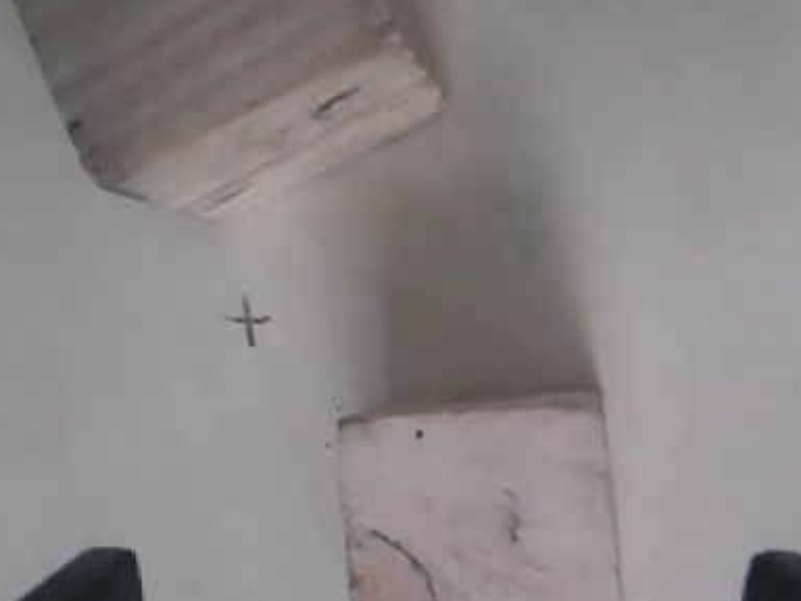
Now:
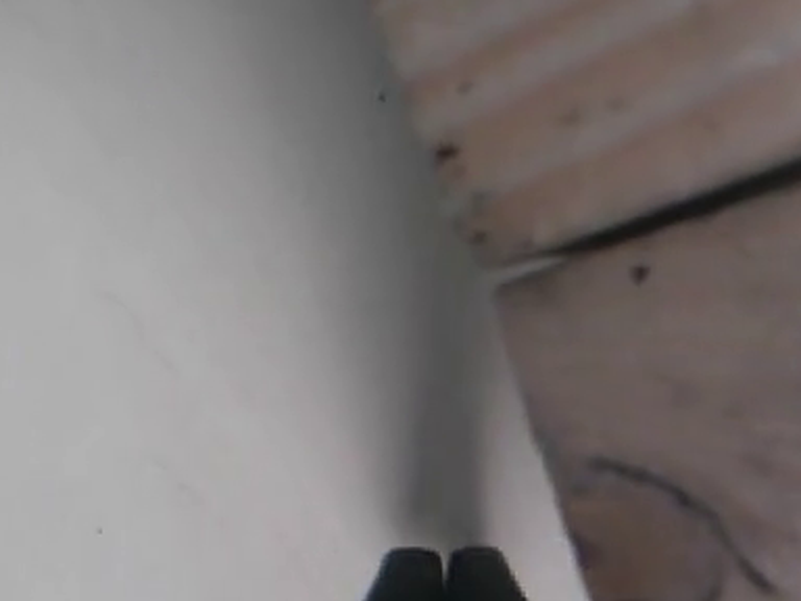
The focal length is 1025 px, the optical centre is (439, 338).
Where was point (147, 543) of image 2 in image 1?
out of view
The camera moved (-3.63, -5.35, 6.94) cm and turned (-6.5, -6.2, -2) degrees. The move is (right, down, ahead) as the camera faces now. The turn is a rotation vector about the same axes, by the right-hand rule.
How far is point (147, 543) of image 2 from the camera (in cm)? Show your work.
Match in image 1: out of view, so can't triangulate
Depth by eye ≈ 14.6 cm
